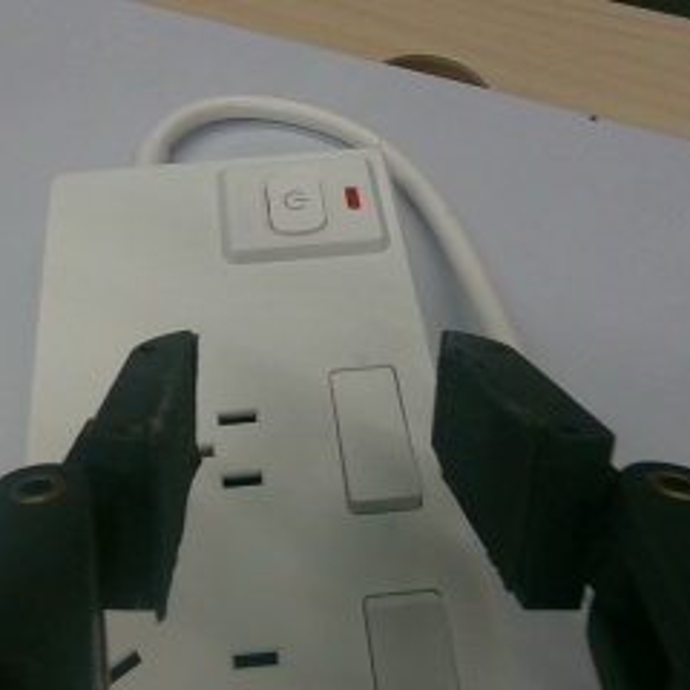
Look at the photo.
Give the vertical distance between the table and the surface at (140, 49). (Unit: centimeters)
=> 0.0
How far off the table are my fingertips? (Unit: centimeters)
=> 4.0
